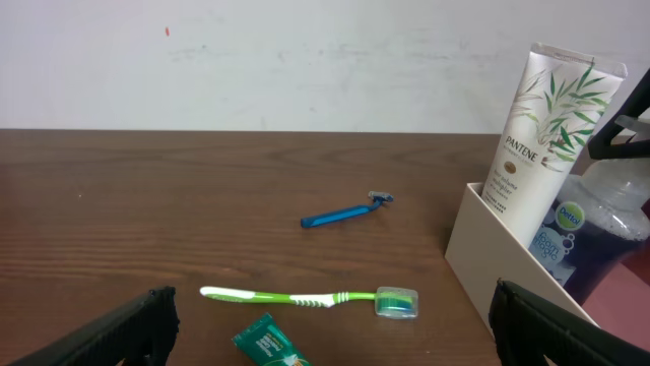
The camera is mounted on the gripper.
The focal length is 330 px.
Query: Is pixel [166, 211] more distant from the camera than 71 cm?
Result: no
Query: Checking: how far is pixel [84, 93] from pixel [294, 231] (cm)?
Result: Roughly 46.2 cm in a straight line.
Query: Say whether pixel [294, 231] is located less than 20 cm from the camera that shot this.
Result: no
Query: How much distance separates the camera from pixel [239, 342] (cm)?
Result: Around 25.2 cm.
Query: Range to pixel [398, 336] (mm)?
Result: I'd say 268 mm.
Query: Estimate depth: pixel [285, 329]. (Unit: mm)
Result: Estimated at 269 mm.
